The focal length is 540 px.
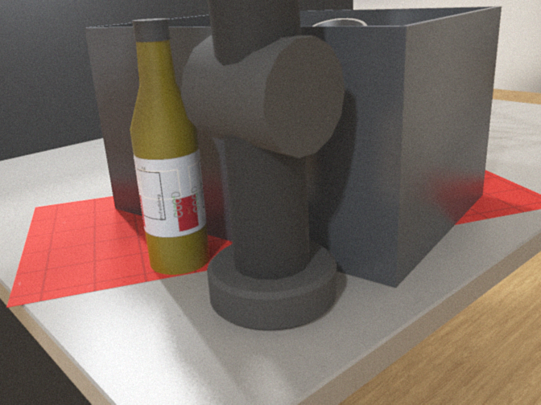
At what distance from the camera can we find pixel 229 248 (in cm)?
49.0

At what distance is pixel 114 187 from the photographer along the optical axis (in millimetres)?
676

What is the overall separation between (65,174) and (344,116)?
0.54 meters

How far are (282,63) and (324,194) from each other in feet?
0.53

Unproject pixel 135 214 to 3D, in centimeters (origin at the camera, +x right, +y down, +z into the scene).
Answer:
(-16.6, 1.5, 66.7)

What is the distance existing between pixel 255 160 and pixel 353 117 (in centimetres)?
10.1

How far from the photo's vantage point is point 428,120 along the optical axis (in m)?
0.47

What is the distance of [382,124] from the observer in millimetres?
434

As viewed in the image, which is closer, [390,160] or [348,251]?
[390,160]

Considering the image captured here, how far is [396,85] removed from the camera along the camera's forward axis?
0.42 metres

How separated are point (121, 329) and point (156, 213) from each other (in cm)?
11.1

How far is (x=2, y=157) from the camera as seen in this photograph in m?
0.93

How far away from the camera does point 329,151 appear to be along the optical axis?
0.47m

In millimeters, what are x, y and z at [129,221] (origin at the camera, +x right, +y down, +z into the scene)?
(-169, 23, 649)

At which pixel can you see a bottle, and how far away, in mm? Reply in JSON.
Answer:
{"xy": [167, 158], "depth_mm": 478}

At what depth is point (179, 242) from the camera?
0.51 metres

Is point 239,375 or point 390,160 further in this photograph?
point 390,160

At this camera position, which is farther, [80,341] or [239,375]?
[80,341]
